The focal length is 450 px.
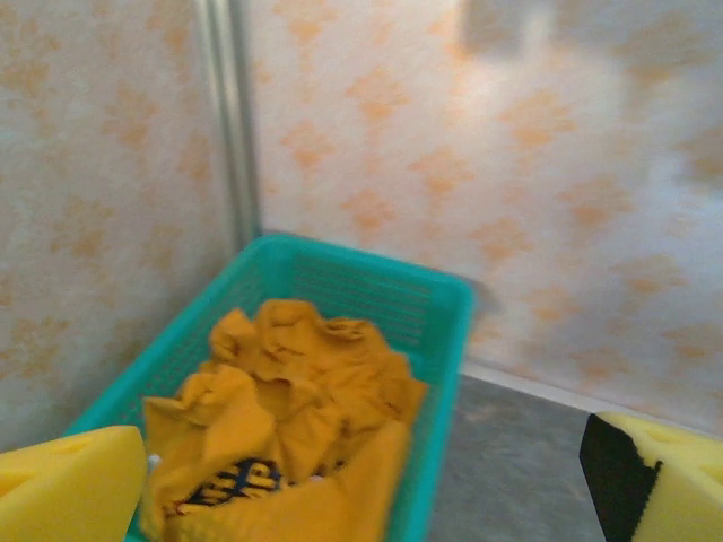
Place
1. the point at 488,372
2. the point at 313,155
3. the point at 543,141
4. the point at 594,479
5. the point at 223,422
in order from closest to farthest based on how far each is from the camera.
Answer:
the point at 594,479 → the point at 223,422 → the point at 543,141 → the point at 313,155 → the point at 488,372

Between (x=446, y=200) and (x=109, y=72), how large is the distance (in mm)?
310

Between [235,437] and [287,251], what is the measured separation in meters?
0.246

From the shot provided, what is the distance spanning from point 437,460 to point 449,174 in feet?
0.854

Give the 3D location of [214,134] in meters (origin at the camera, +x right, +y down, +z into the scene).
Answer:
(-0.144, -0.140, 0.450)

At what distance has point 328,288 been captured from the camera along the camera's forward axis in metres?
0.542

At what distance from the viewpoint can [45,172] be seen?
0.956 feet

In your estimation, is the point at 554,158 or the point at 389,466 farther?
the point at 554,158

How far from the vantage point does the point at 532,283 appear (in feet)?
1.541

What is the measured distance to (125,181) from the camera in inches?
14.16

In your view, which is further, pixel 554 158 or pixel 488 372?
pixel 488 372

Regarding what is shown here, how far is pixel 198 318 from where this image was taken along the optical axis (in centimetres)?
42.8

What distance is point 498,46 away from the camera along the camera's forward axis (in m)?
0.358

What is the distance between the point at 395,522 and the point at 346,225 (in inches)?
12.19

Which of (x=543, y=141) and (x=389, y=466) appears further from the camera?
(x=543, y=141)

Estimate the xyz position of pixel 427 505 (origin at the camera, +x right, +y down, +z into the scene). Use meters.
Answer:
(0.048, 0.157, 0.297)

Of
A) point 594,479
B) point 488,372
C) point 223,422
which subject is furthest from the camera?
point 488,372

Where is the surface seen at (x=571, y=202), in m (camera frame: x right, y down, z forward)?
(0.199, -0.064, 0.409)

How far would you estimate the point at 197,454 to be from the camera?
0.350 metres

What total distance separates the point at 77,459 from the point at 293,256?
0.464m

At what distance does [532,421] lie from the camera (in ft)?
1.555

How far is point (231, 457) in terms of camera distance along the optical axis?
32.8cm

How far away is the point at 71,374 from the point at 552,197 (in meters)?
0.444
